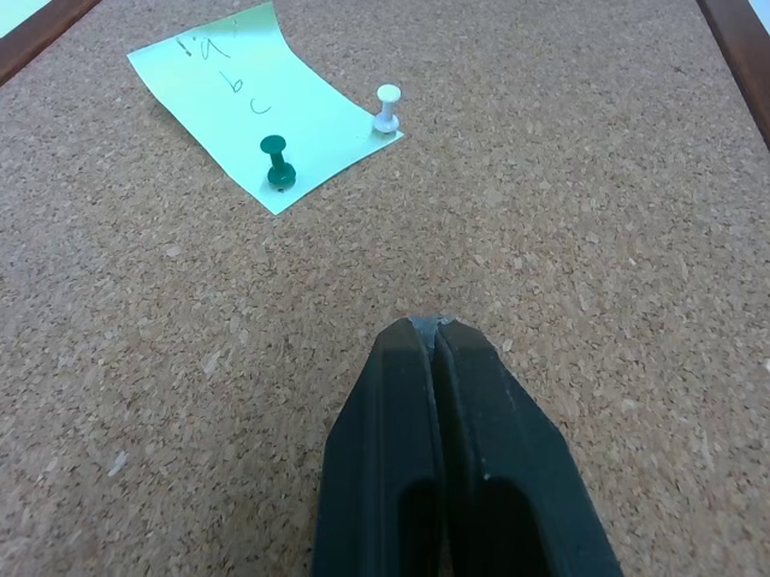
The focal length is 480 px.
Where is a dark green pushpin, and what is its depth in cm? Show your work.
Position in the image: (282, 174)
Opposite edges: (268, 136), (285, 187)
Size in the image = √((285 − 268)² + (187 − 136)²) = 54 px
True size ≈ 1.4 cm
Depth = focal length × true size ÷ size in the image = 480 × 1.4 ÷ 54 = 12.4 cm
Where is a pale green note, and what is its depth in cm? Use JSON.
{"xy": [229, 75], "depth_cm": 16.9}
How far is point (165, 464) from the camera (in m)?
0.090
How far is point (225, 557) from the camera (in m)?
0.081
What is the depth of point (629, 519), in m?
0.084
